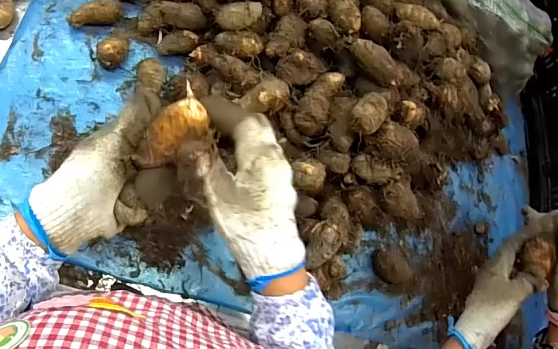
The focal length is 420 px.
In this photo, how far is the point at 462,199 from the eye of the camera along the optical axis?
0.687 metres

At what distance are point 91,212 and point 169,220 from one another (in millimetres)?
181

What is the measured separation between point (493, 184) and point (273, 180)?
583 millimetres

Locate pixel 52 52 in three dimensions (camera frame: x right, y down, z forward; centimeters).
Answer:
(-29.7, -18.2, 50.3)

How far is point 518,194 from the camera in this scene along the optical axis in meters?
0.782

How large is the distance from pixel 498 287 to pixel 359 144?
0.757 ft

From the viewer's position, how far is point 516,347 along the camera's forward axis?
0.689m

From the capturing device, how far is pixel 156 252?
1.548ft

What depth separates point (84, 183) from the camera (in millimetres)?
293

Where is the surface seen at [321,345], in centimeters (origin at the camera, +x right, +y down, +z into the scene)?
(4.3, 14.0, 33.7)

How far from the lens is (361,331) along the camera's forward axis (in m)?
0.559

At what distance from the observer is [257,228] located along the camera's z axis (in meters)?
0.320

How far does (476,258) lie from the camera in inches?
25.89

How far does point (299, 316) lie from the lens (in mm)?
329

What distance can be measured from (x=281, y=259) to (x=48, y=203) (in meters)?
0.190

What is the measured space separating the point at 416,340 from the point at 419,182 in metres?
0.230

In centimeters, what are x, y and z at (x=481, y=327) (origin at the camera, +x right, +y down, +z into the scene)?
(24.4, 15.1, 41.6)
